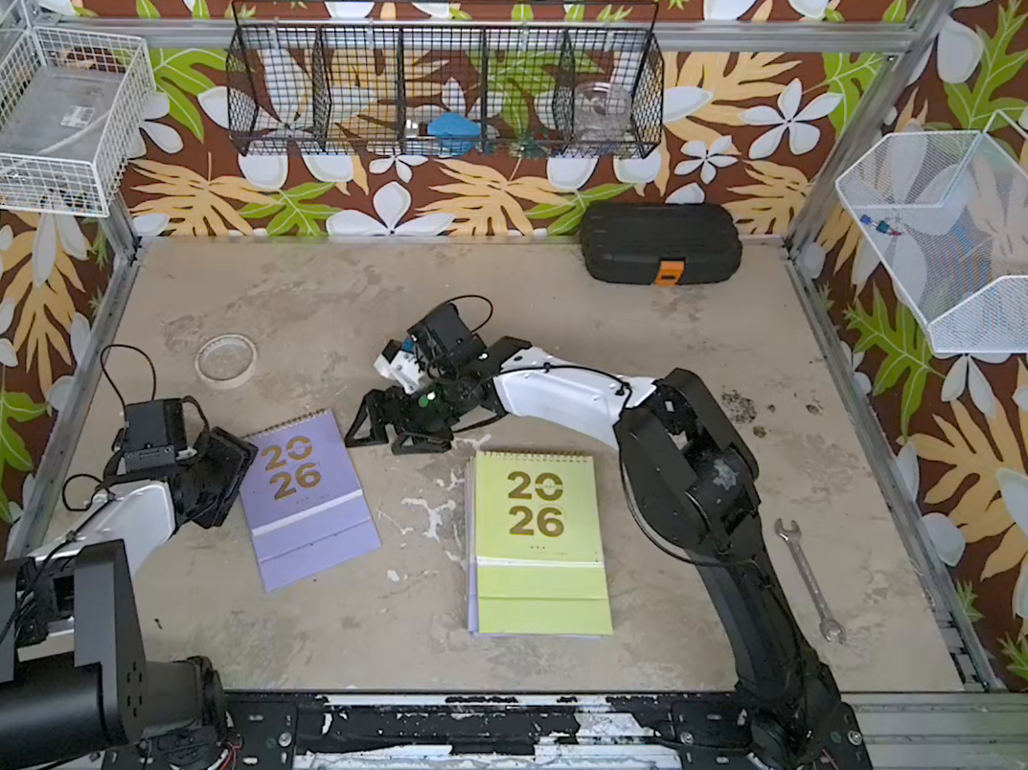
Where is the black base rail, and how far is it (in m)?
(713, 730), 0.761 m
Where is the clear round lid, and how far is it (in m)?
(227, 359), 1.075 m
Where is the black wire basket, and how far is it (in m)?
(354, 79), 1.014 m
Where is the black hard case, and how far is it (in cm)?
(638, 243), 117.1 cm
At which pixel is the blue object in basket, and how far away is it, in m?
(451, 131), 0.959 m
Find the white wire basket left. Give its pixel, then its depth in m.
(47, 123), 0.867 m
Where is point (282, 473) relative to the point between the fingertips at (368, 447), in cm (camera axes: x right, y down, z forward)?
-11.6, 3.5, 0.1
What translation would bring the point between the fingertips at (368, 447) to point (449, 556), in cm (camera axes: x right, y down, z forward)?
10.8, 12.7, -5.7
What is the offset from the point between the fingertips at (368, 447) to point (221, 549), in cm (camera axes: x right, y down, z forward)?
-18.2, 11.9, -5.2
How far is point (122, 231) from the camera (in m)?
1.226
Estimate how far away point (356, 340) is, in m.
1.107
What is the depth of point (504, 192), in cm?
119.3
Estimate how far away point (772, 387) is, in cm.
105.1
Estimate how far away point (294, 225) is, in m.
1.259
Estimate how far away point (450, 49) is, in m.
0.954
